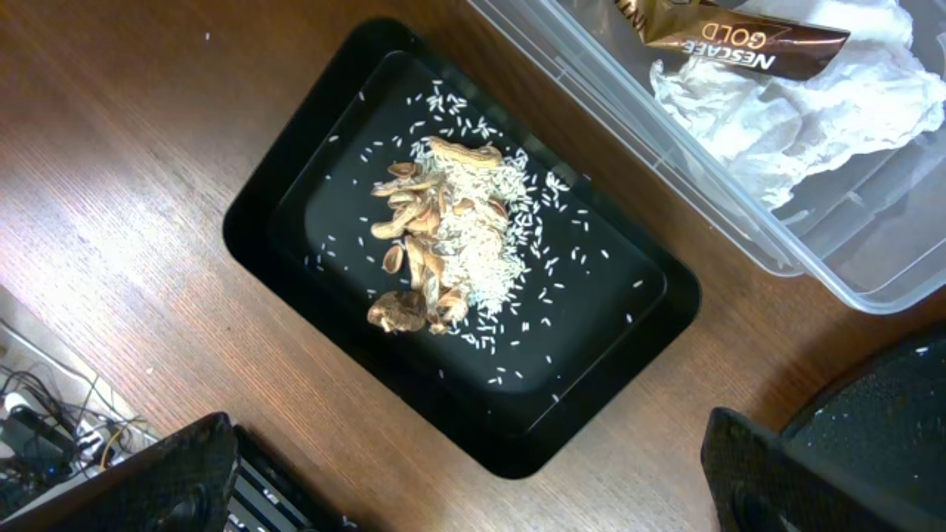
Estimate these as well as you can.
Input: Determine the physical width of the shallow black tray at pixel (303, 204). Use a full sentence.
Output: The shallow black tray at pixel (303, 204) is roughly 19.3 centimetres across.
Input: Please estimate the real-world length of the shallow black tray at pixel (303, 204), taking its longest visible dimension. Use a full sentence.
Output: The actual length of the shallow black tray at pixel (303, 204) is close to 27.5 centimetres.
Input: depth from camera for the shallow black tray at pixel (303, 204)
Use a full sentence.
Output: The depth of the shallow black tray at pixel (303, 204) is 34.7 centimetres.
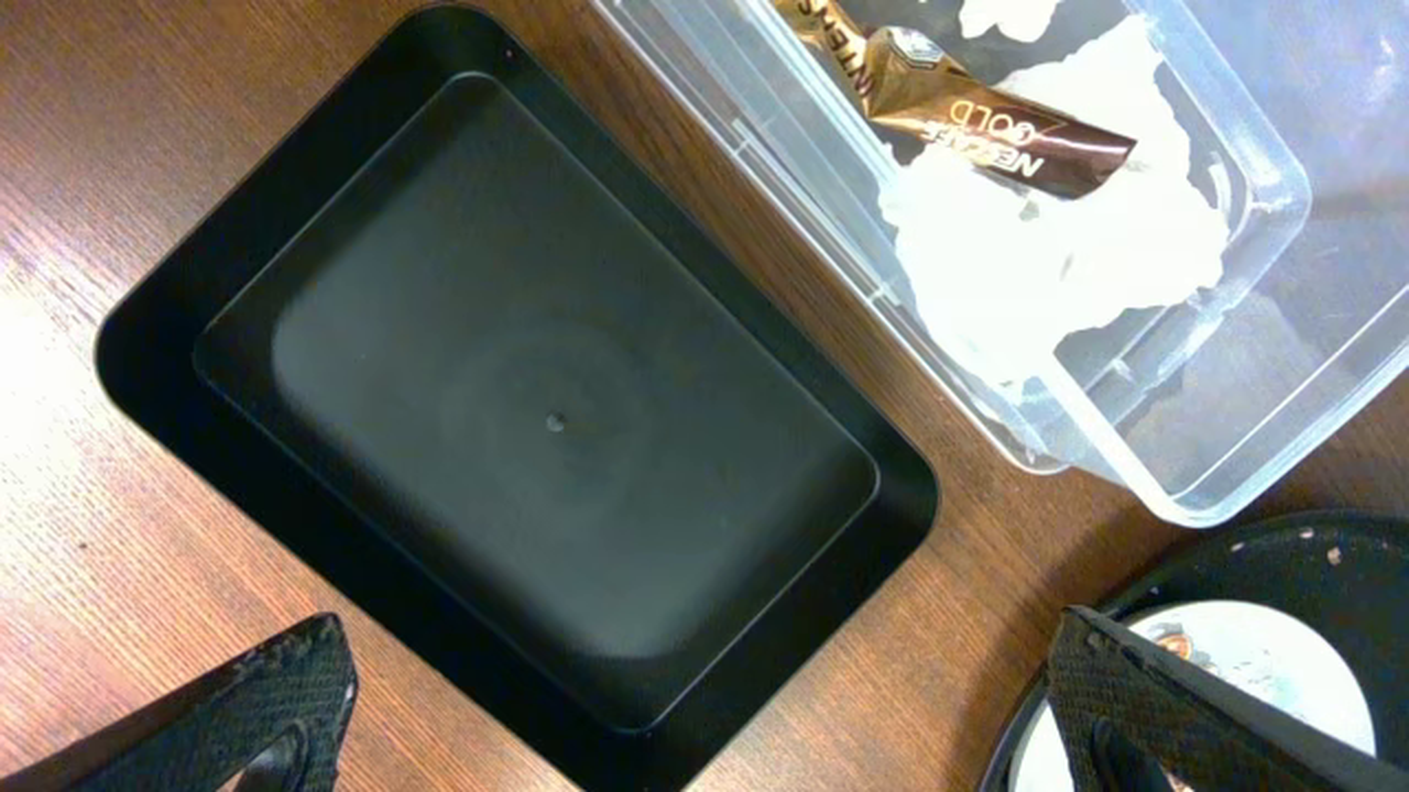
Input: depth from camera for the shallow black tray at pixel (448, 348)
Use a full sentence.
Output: The depth of the shallow black tray at pixel (448, 348) is 29.1 centimetres.
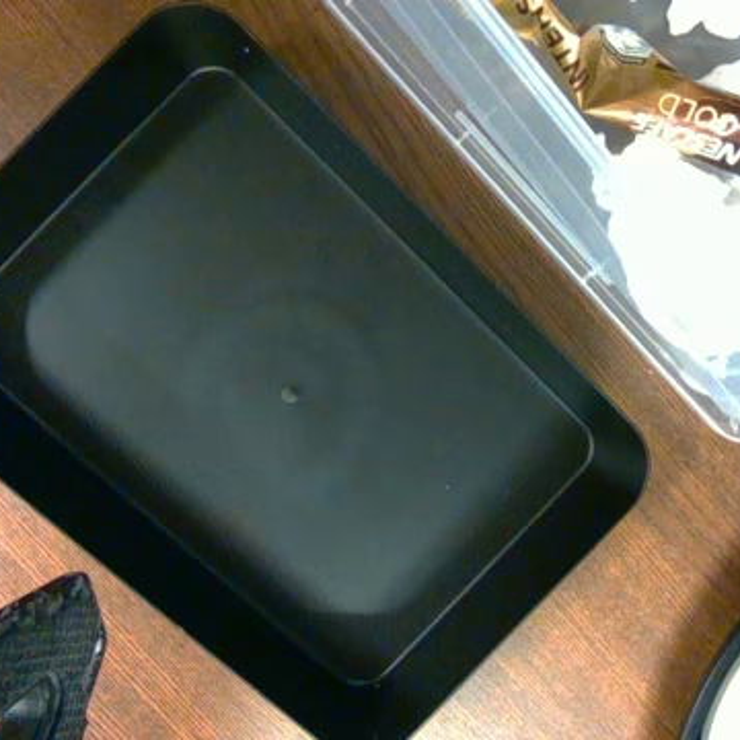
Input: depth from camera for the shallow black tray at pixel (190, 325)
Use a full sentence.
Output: The depth of the shallow black tray at pixel (190, 325) is 29.1 centimetres.
